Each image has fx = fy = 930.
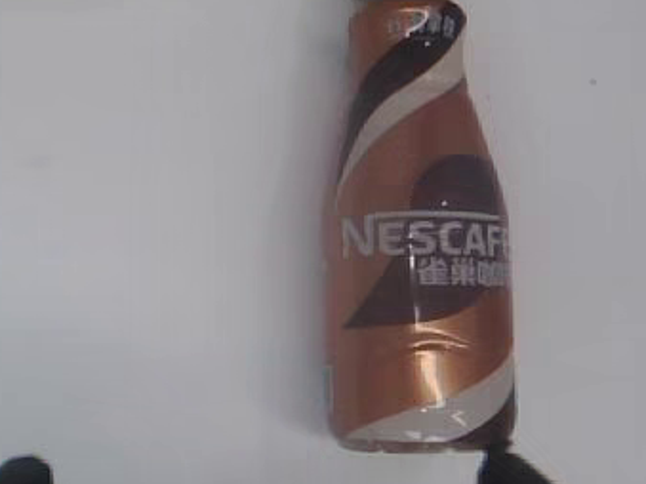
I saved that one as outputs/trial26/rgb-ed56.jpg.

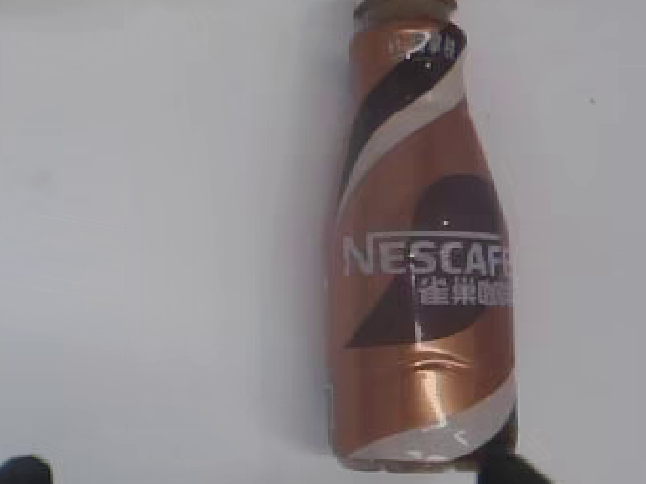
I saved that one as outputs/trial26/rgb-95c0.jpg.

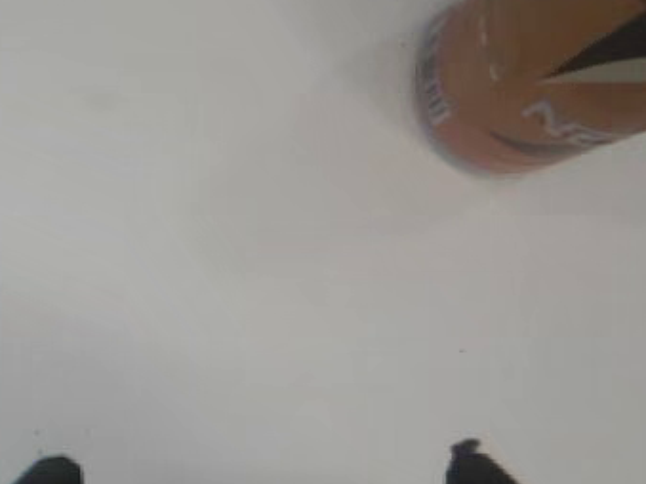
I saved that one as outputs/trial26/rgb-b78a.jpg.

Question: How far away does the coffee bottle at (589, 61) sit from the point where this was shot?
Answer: 21.2 cm

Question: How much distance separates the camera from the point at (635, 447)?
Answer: 30.4 cm

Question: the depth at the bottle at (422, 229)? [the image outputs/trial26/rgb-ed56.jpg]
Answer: 27.1 cm

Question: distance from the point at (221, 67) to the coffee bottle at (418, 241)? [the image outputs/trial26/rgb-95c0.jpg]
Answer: 9.9 cm

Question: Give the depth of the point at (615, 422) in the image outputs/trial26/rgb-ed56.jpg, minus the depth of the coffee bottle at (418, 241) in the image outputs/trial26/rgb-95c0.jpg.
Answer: 6.7 cm

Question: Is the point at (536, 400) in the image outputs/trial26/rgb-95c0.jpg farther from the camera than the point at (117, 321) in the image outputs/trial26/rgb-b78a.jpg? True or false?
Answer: true

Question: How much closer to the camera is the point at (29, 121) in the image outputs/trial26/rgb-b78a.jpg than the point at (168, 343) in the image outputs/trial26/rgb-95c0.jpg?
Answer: 4.3 cm

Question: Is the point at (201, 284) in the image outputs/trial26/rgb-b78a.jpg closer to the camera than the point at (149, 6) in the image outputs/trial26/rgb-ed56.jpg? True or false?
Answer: true

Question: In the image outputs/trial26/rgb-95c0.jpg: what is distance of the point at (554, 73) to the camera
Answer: 35.1 cm

